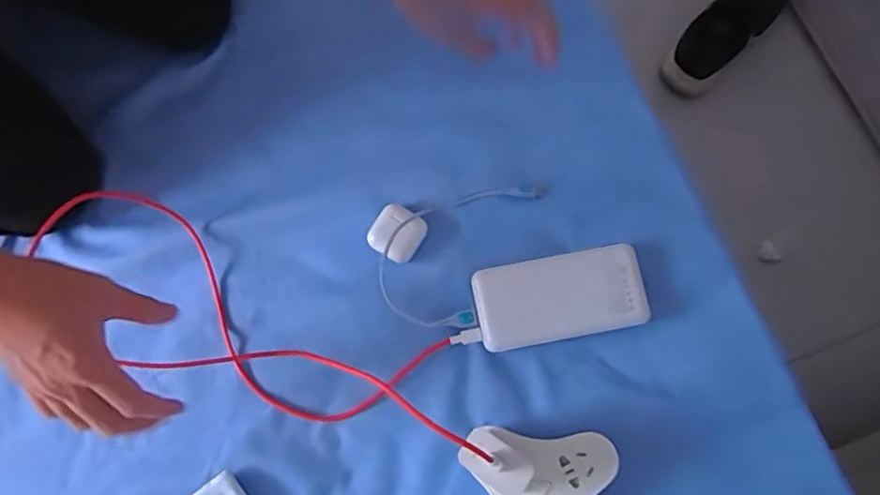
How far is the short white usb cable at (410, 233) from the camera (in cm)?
52.3
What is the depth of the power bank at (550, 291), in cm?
50.5
